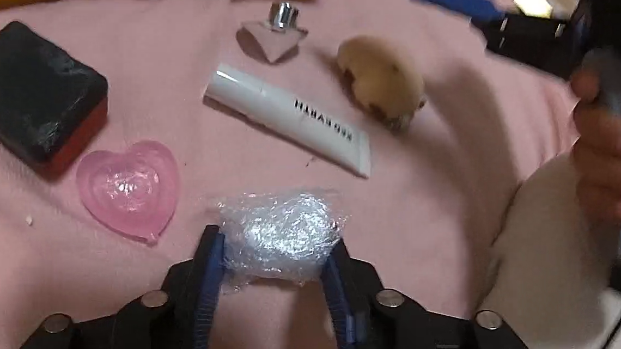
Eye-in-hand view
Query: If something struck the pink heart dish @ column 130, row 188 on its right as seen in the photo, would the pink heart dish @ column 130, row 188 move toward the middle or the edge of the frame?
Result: the edge
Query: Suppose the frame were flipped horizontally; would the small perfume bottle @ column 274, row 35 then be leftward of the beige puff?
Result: no
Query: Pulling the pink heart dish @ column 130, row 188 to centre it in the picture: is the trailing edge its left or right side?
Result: left
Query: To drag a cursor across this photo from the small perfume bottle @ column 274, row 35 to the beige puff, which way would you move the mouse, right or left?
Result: right
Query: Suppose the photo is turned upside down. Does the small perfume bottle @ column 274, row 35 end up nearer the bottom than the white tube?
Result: yes
